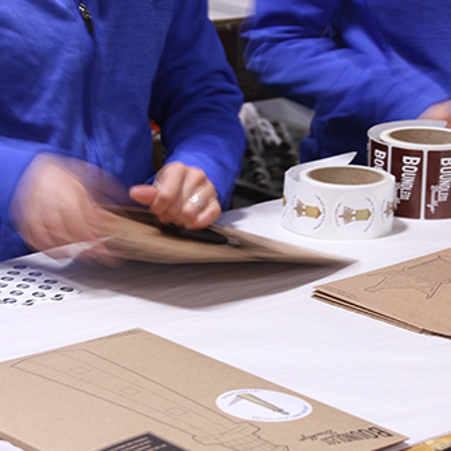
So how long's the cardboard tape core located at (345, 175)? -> Roughly 8 cm.
